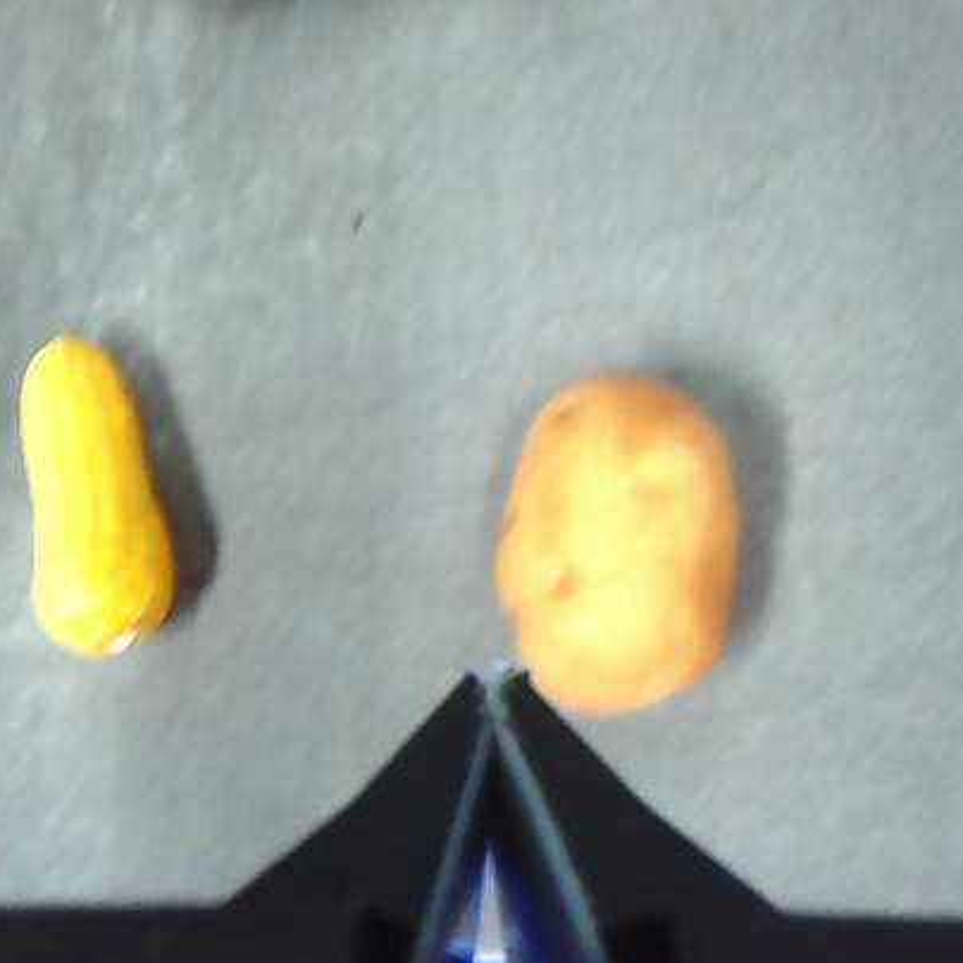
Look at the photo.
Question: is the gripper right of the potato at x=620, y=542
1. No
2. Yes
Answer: 1

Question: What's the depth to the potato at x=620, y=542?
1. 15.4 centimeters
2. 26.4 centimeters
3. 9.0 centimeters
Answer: 2

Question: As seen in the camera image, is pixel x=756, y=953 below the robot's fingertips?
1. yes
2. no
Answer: 1

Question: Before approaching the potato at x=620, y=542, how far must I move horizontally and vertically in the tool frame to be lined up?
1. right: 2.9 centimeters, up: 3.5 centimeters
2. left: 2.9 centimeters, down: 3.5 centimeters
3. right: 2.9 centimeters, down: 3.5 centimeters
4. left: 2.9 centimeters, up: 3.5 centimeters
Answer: 3

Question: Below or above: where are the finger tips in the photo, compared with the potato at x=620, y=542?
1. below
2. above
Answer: 1

